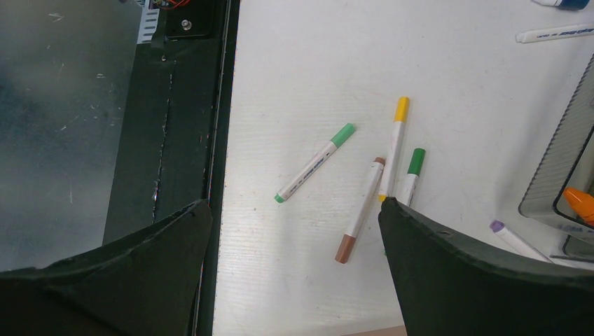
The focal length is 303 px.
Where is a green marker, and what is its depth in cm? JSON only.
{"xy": [315, 162], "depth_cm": 35.0}
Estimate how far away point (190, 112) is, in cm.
39.6
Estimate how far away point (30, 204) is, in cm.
41.0
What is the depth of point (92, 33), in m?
0.449
